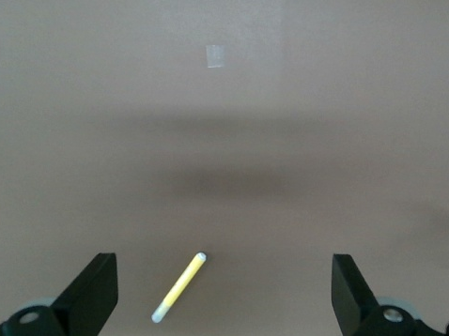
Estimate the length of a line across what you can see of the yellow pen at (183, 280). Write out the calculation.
Real size: about 13.6 cm
Opposite edges: (153, 321), (204, 253)
Size in pixels = sqrt((204 - 153)^2 + (321 - 253)^2) = 85 px
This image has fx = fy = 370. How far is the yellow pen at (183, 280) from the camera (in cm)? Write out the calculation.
Depth = focal length * real size / size in pixels = 370 * 13.6 / 85 = 59.2 cm
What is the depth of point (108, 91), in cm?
50.7
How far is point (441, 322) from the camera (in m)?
0.593
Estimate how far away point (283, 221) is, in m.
0.550
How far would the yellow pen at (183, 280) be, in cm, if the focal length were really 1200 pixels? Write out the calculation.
Depth = focal length * real size / size in pixels = 1200 * 13.6 / 85 = 192.0 cm
